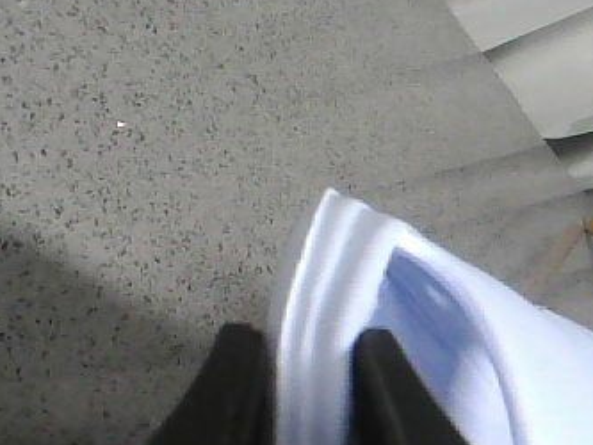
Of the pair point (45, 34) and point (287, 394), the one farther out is point (45, 34).
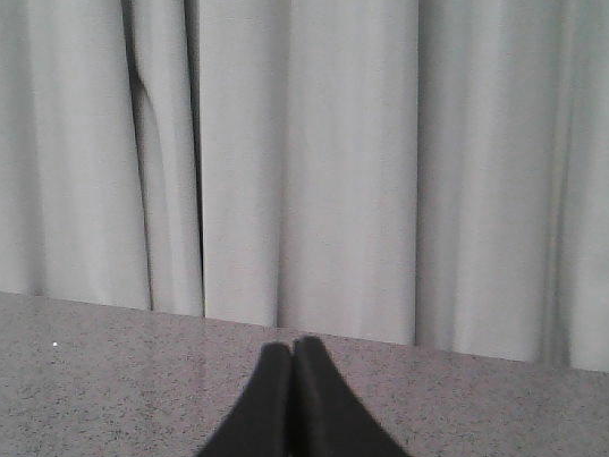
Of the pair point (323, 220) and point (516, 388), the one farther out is point (323, 220).
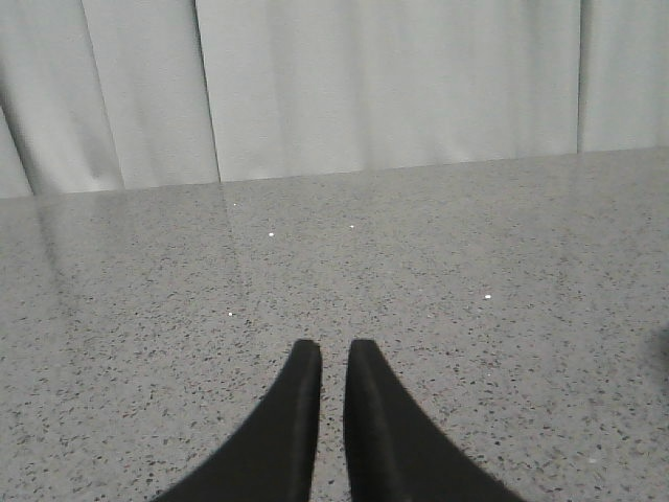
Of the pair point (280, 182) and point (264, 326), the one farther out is point (280, 182).
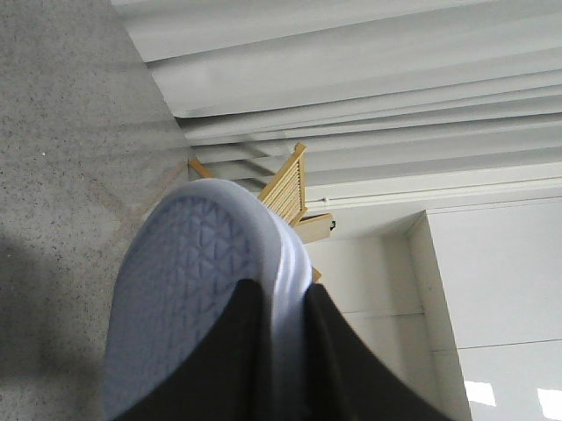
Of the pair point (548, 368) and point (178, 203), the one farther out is point (548, 368).
